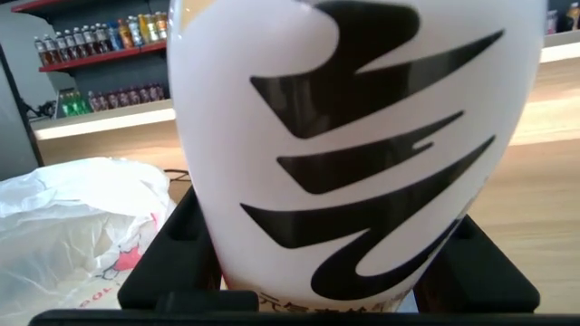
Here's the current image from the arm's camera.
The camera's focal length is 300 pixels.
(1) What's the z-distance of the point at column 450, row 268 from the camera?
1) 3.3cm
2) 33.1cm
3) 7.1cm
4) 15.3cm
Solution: 3
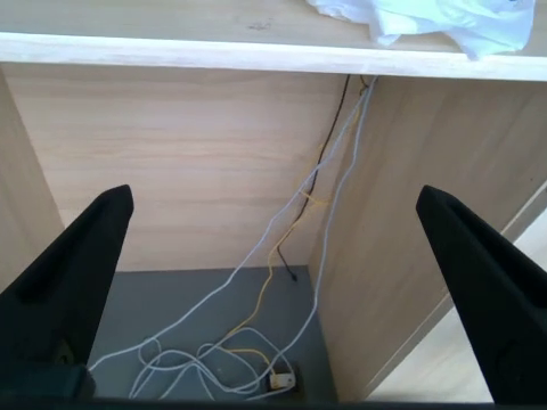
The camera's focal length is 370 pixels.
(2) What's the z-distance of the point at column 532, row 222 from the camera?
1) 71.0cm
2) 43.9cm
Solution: 2
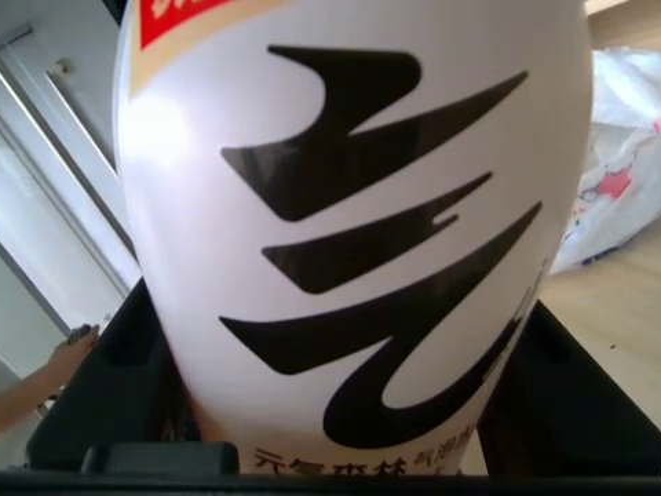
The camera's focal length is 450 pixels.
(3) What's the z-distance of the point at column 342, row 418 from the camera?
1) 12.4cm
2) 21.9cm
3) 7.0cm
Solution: 3
